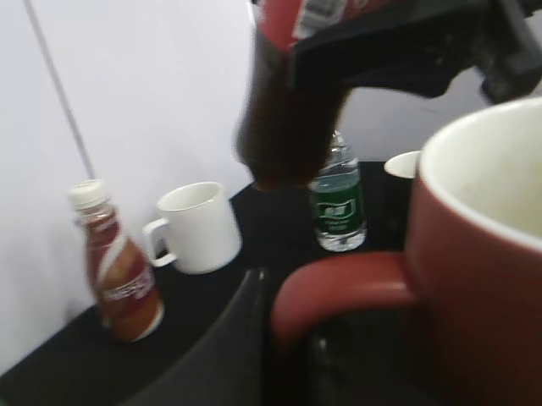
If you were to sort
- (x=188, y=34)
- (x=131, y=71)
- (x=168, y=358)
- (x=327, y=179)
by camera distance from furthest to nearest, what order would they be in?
(x=188, y=34) → (x=131, y=71) → (x=327, y=179) → (x=168, y=358)

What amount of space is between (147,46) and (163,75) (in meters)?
0.044

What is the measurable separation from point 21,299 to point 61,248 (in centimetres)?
6.4

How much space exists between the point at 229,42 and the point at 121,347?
0.536 metres

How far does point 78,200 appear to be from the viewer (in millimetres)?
363

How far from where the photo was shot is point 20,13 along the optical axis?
1.384ft

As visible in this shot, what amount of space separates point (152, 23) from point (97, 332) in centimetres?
40.3

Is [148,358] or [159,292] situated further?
[159,292]

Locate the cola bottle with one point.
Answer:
(288, 127)

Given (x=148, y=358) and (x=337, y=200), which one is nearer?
(x=148, y=358)

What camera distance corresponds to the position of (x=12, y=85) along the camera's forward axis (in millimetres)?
416

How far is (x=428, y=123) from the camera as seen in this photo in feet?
2.312

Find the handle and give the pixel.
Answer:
(339, 288)

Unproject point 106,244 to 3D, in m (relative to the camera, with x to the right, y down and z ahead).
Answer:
(-0.147, 0.050, 0.374)

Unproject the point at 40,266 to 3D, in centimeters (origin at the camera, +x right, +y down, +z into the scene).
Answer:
(-24.3, 8.2, 44.3)

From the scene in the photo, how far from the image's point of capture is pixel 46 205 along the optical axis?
44.8 centimetres

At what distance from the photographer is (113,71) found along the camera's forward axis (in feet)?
1.709

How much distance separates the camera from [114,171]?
0.526 m

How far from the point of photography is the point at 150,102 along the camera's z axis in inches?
22.64
